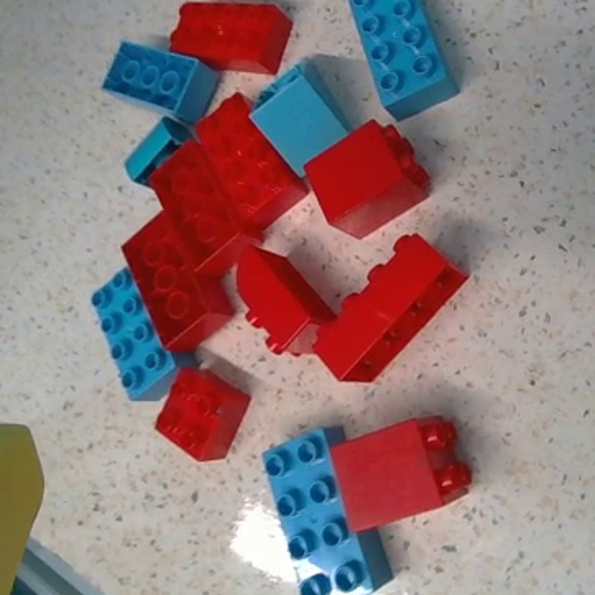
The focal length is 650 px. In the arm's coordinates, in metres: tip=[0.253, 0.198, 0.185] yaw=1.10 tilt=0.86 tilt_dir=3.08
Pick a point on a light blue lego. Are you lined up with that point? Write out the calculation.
Light blue lego: pixel (403, 55)
Spot straight below the gripper: (550, 434)
Offset right in the picture ≈ -0.044 m
Offset up in the picture ≈ 0.163 m
Picture right, in the arm's axes = (cos(yaw), sin(yaw)) = (cos(1.10), sin(1.10)) = (0.454, 0.891)
Picture up, in the arm's axes = (-sin(yaw), cos(yaw)) = (-0.891, 0.454)
Move = offset right * picture right + offset up * picture up = -0.044 * (0.454, 0.891) + 0.163 * (-0.891, 0.454) = (-0.165, 0.035) m
Target = tip + move = (0.253, 0.198) + (-0.165, 0.035) = (0.088, 0.233) m
Length of the move = sqrt((-0.165)^2 + 0.035^2) = 0.169 m
Lined up (within 0.02 m)? 0.169 >= 0.02, so no
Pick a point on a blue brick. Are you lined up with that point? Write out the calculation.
Blue brick: pixel (337, 562)
Spot straight below the gripper: (550, 434)
Offset right in the picture ≈ -0.082 m
Offset up in the picture ≈ -0.047 m
Picture right, in the arm's axes = (cos(yaw), sin(yaw)) = (cos(1.10), sin(1.10)) = (0.454, 0.891)
Picture up, in the arm's axes = (-sin(yaw), cos(yaw)) = (-0.891, 0.454)
Move = offset right * picture right + offset up * picture up = -0.082 * (0.454, 0.891) + (-0.047) * (-0.891, 0.454) = (0.005, -0.094) m
Target = tip + move = (0.253, 0.198) + (0.005, -0.094) = (0.258, 0.104) m
Length of the move = sqrt(0.005^2 + (-0.094)^2) = 0.094 m
Lined up (within 0.02 m)? 0.094 >= 0.02, so no
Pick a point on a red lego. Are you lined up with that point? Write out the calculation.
Red lego: pixel (367, 178)
Spot straight below the gripper: (550, 434)
Offset right in the picture ≈ -0.059 m
Offset up in the picture ≈ 0.102 m
Picture right, in the arm's axes = (cos(yaw), sin(yaw)) = (cos(1.10), sin(1.10)) = (0.454, 0.891)
Picture up, in the arm's axes = (-sin(yaw), cos(yaw)) = (-0.891, 0.454)
Move = offset right * picture right + offset up * picture up = -0.059 * (0.454, 0.891) + 0.102 * (-0.891, 0.454) = (-0.118, -0.006) m
Target = tip + move = (0.253, 0.198) + (-0.118, -0.006) = (0.135, 0.192) m
Length of the move = sqrt((-0.118)^2 + (-0.006)^2) = 0.118 m
Lined up (within 0.02 m)? 0.118 >= 0.02, so no
